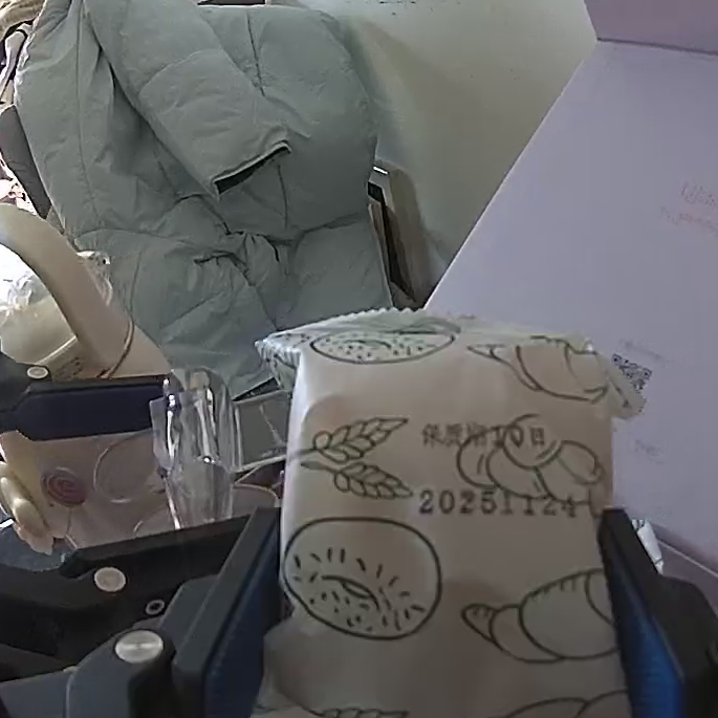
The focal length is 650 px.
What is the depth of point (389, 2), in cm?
73.7
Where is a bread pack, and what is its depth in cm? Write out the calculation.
Position in the image: (443, 529)
Edge pixels: (281, 557), (601, 550)
Apparent span = √((601 - 281)² + (557 - 550)²) = 320 px
Physical span ≈ 5.1 cm
Distance from the camera = focal length · physical span / apparent span = 650 · 5.1 / 320 = 10.4 cm
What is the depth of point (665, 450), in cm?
22.9
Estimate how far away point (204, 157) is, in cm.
73.2
